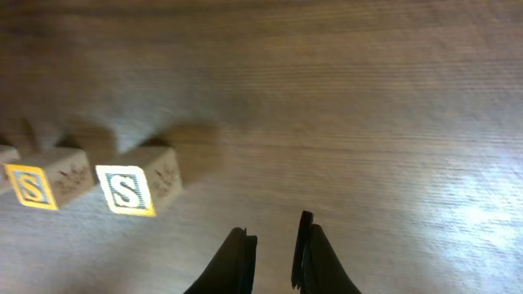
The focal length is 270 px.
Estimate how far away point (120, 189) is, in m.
0.147
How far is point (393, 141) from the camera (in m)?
0.131
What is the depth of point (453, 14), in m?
0.108
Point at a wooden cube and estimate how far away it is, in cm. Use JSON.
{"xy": [140, 180], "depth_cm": 14.0}
